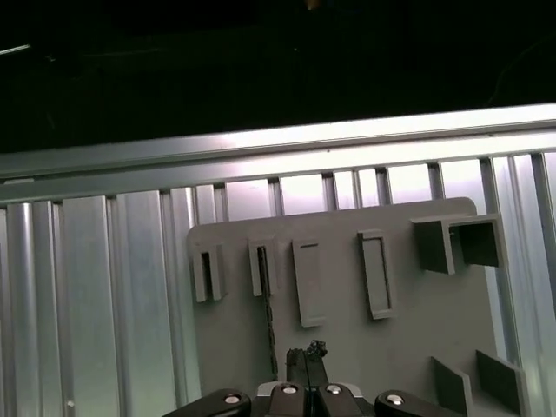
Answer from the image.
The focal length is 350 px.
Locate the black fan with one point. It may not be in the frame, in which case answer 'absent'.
absent
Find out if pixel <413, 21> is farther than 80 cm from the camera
yes
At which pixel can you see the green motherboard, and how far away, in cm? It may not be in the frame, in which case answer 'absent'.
absent
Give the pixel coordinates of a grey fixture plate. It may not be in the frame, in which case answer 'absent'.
<408, 339>
